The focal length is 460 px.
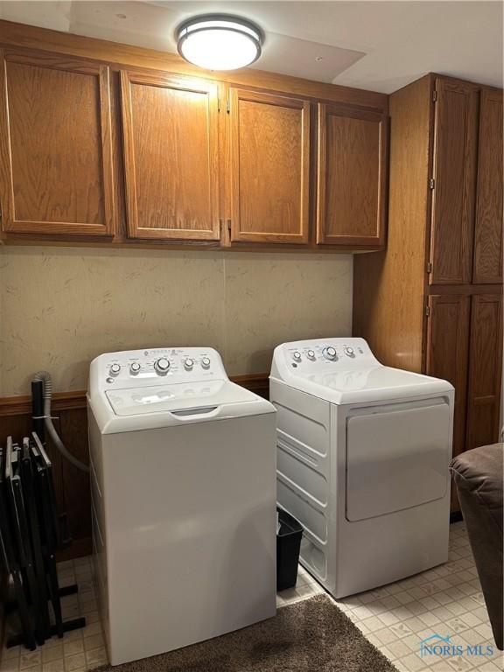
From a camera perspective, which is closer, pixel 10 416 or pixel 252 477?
pixel 252 477

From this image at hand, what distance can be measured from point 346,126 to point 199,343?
1422 millimetres

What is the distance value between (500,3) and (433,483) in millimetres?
2000

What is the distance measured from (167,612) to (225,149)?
2.02 meters

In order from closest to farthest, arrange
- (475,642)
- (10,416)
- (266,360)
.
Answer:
(475,642) < (10,416) < (266,360)

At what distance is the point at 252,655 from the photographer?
5.73 ft

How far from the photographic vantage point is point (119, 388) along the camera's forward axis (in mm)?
2115

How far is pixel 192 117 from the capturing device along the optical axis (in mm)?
2148

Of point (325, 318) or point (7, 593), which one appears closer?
point (7, 593)

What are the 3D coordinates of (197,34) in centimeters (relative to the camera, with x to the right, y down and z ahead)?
(-22, -119, 182)

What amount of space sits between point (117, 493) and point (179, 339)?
1.08 m

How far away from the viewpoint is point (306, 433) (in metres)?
2.21

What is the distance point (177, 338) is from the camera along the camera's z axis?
255 centimetres

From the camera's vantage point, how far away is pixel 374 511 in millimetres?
2072

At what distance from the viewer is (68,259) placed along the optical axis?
231 cm

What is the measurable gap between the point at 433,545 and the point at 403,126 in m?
2.17

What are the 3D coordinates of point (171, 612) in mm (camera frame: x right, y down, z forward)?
(-308, 1055, 1757)

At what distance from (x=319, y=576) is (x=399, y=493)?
1.78 ft

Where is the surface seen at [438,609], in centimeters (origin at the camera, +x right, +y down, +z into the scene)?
(81, 118, 199)

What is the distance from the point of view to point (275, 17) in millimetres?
1787

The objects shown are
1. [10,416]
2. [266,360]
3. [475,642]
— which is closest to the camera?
[475,642]

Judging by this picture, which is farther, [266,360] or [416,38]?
[266,360]

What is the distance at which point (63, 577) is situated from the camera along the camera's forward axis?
7.42 ft
